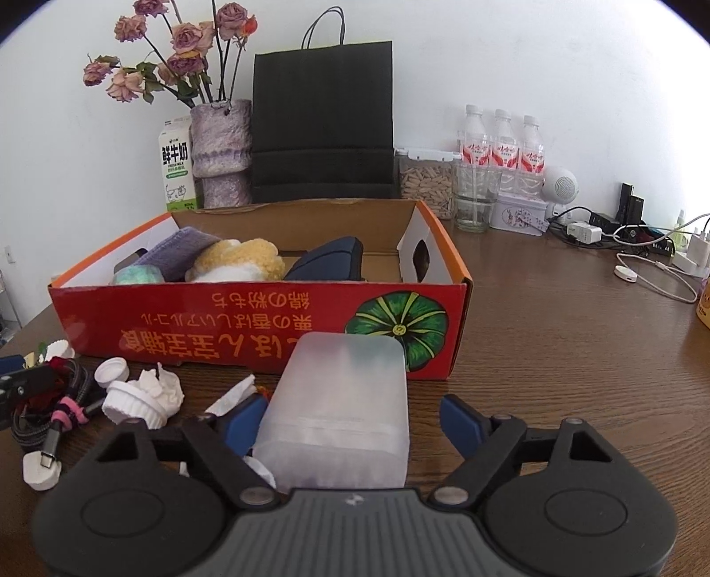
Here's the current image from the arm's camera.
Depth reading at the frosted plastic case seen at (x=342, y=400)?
5 inches
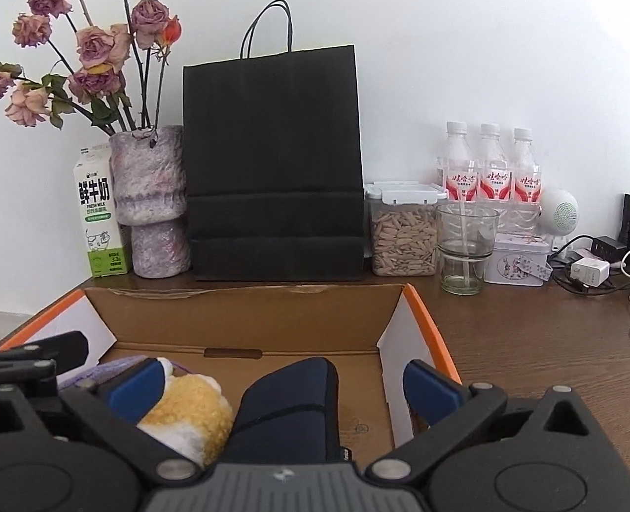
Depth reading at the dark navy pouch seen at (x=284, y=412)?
8 inches
